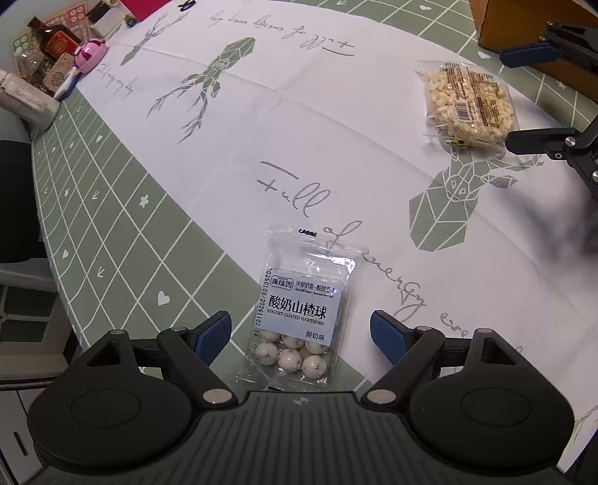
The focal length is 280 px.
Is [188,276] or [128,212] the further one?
[128,212]

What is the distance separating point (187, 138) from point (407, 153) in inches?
8.41

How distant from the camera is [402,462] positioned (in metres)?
0.04

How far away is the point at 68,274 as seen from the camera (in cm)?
27.5

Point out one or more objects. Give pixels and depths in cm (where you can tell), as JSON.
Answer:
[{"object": "tablecloth", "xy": [111, 208], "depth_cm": 26.9}, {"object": "orange box", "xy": [497, 22]}, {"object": "yogurt-coated hawthorn pack", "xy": [299, 309], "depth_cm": 17.6}, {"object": "puffed-rice cake pack", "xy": [468, 104], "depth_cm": 16.8}]

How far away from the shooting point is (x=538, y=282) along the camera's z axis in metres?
0.15

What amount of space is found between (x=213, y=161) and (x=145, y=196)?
8.8 cm

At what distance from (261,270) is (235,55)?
0.26 metres

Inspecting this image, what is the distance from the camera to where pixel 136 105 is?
0.30 m

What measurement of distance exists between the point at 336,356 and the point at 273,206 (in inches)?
4.76

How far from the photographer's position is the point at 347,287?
0.19m

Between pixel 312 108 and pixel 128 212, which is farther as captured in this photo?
pixel 128 212

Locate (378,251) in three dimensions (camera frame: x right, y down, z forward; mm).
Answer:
(54, 1, 190)

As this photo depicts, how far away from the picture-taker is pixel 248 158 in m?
0.23

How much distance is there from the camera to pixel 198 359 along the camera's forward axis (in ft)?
0.26

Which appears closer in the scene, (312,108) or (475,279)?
(475,279)

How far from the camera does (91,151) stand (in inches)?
12.27

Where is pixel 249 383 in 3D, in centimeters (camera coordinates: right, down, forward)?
(-3.9, 10.3, 19.4)
